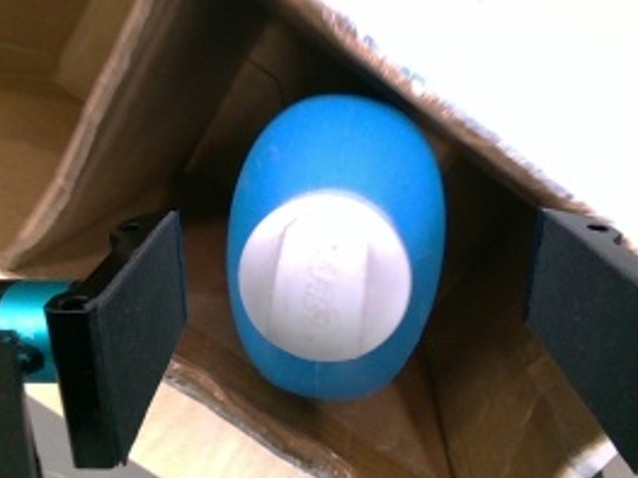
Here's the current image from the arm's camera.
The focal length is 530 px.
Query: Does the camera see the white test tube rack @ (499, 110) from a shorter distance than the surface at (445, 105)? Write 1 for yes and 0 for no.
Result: This photo doesn't show any white test tube rack.
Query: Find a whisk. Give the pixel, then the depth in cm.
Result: I don't see the whisk anywhere in the frame.
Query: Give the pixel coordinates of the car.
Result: I don't see the car anywhere in the frame.
Query: Can the camera see the blue bottle right now? Write 1 for yes and 0 for no.
Result: 1
